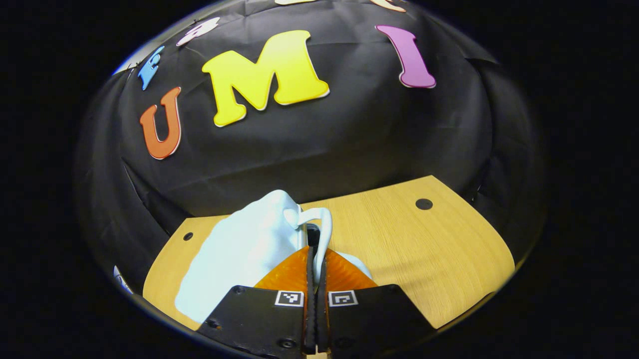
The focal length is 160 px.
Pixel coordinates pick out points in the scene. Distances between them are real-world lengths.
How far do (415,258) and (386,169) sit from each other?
30.9 centimetres

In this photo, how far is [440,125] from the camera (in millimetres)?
368

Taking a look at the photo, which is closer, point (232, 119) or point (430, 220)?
point (430, 220)

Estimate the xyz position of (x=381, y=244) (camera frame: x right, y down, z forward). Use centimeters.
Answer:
(14.1, 16.0, 31.1)

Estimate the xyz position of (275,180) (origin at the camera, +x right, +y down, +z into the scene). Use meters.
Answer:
(-0.128, -0.003, 0.461)

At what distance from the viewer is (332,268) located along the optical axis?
101 mm

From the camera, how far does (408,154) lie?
432mm

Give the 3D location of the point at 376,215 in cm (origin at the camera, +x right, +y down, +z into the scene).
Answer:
(15.5, 10.4, 39.5)

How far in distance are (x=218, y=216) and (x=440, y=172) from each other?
34.31 inches

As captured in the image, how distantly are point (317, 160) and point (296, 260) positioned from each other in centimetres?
35.0

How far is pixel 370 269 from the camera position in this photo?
26.2cm

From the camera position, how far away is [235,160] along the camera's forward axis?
42.3 cm

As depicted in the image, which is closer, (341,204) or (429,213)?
(429,213)

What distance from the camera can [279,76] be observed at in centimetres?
31.4

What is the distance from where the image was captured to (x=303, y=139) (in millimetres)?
402

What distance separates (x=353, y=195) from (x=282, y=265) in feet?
1.37

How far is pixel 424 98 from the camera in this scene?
1.083ft

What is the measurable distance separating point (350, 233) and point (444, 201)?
302 mm

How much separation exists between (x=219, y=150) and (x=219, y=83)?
0.793ft

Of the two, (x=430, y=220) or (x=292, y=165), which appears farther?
(x=292, y=165)

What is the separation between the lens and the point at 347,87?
332mm
